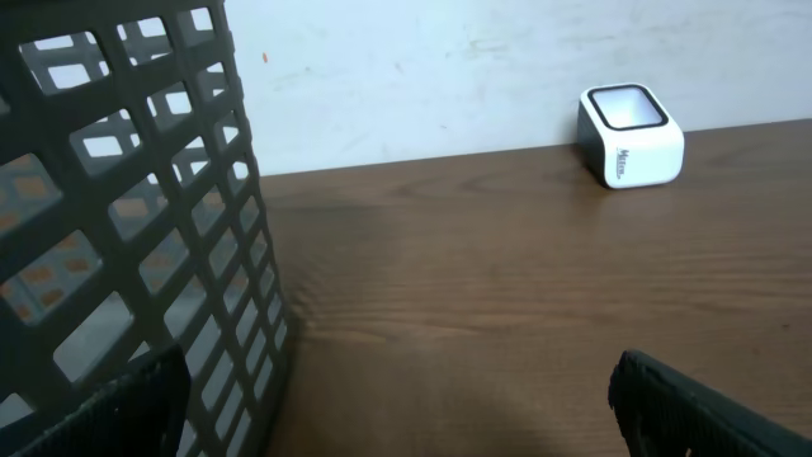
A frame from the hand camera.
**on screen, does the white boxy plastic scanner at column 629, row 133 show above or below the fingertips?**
above

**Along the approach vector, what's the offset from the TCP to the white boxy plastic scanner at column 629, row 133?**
roughly 367 mm

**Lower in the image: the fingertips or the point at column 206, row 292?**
the fingertips

